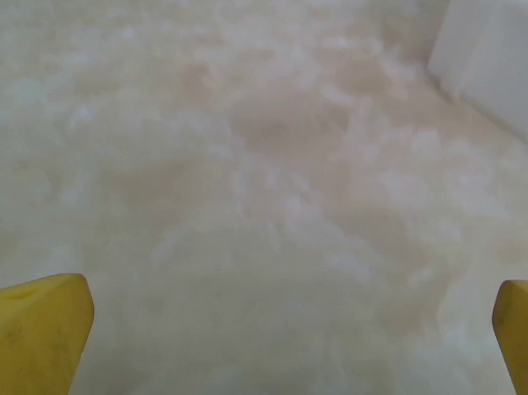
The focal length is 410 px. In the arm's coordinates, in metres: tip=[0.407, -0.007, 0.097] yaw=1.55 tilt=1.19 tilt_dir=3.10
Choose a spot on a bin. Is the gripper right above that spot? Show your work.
Bin: at (524, 54)
Spot straight below the gripper: (280, 384)
Offset right in the image ≈ 0.122 m
Offset up in the image ≈ 0.143 m
Image right, in the arm's axes = (cos(yaw), sin(yaw)) = (cos(1.55), sin(1.55)) = (0.021, 1.000)
Image up, in the arm's axes = (-sin(yaw), cos(yaw)) = (-1.000, 0.021)
Move = offset right × image right + offset up × image up = 0.122 × (0.021, 1.000) + 0.143 × (-1.000, 0.021) = (-0.140, 0.125) m
New position = tip + move = (0.407, -0.007) + (-0.140, 0.125) = (0.267, 0.118) m
Distance to move = √((-0.140)² + 0.125²) = 0.188 m
Lined up (within 0.02 m)? 0.188 ≥ 0.02, so no
